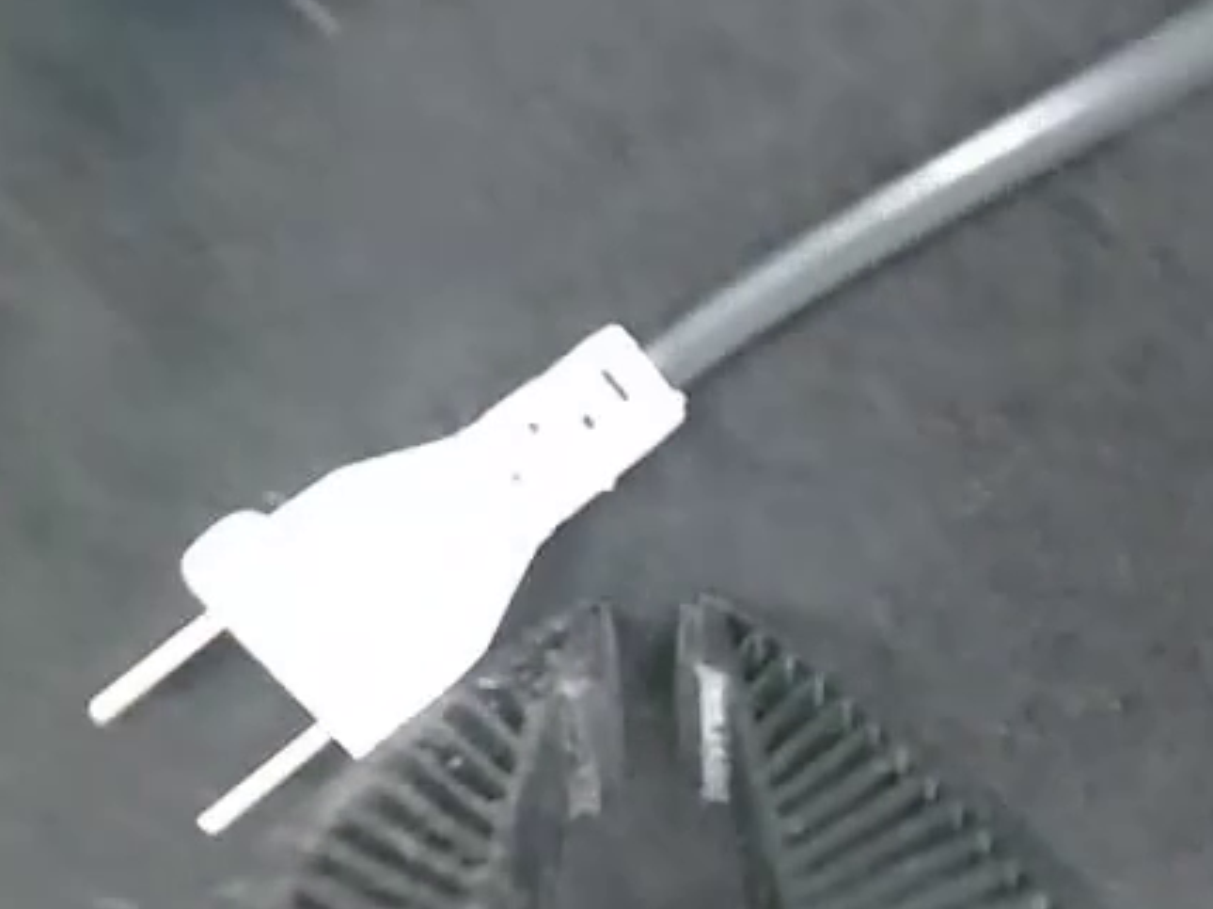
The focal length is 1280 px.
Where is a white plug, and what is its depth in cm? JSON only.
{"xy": [370, 591], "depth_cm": 11.1}
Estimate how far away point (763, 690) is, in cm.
11.0
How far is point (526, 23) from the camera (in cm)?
10.0
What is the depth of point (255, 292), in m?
0.103
